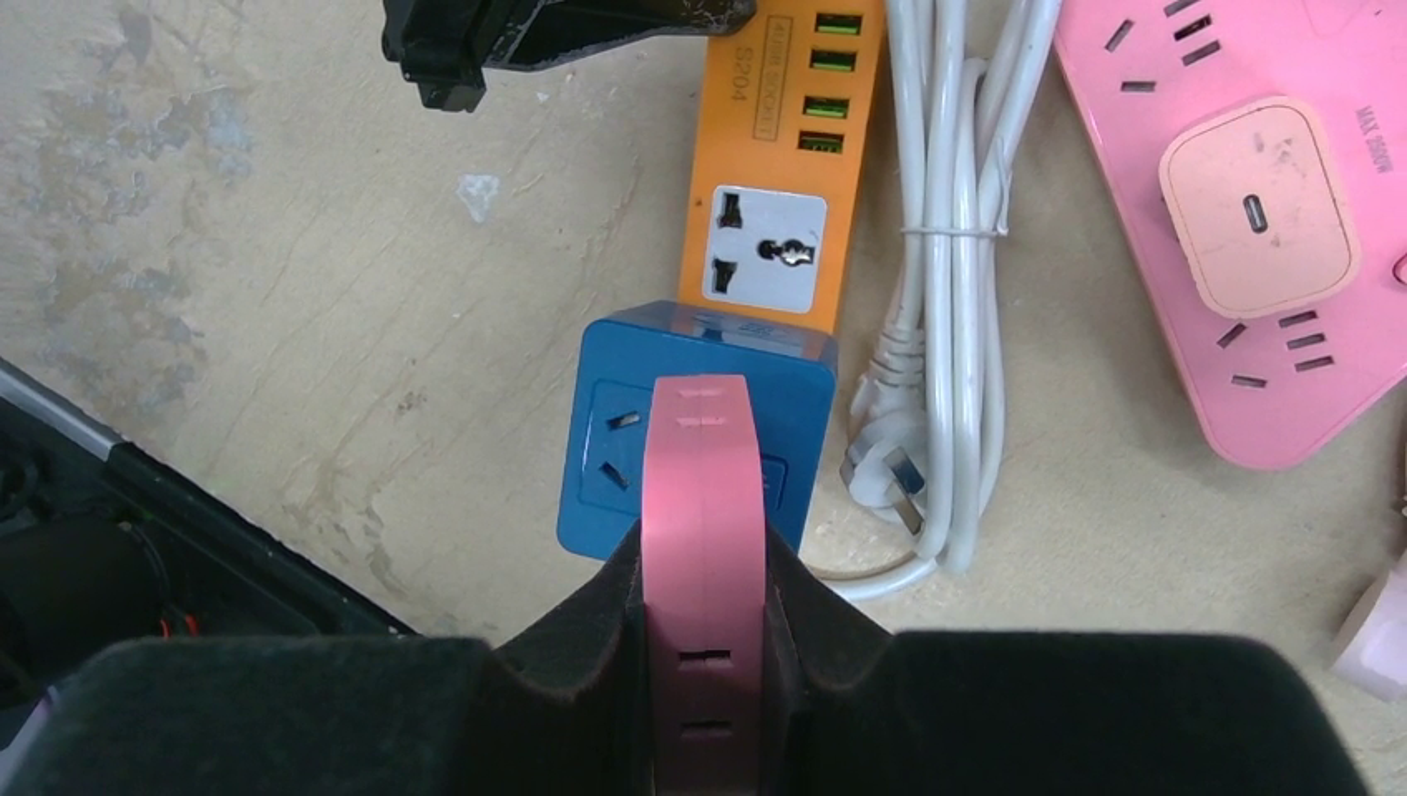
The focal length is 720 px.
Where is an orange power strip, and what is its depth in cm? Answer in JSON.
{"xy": [793, 67], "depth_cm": 20.0}
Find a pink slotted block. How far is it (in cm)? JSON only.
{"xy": [1281, 382], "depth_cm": 18.9}
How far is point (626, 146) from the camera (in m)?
0.246
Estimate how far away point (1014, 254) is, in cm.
22.7
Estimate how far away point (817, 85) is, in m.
0.200
